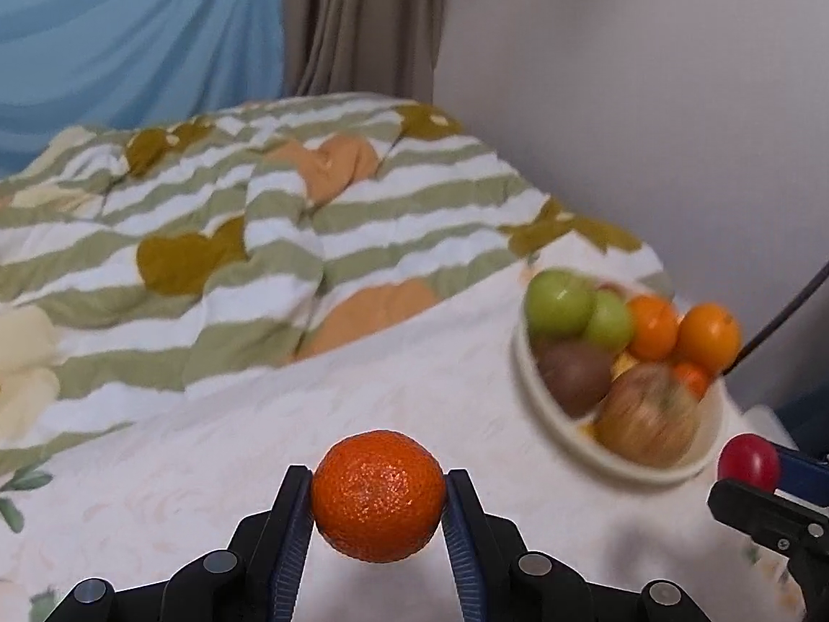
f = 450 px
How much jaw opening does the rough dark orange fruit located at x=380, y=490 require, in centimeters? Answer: Around 3.3 cm across.
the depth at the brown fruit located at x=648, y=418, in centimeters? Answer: Close to 23.9 cm.
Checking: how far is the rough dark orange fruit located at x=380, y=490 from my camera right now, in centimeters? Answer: It's about 10.3 cm away.
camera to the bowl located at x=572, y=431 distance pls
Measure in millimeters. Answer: Depth: 264 mm.
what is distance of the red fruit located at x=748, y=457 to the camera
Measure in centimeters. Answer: The camera is 12.4 cm from the red fruit located at x=748, y=457.
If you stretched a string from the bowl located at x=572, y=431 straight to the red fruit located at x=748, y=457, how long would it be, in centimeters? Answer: roughly 14.1 cm
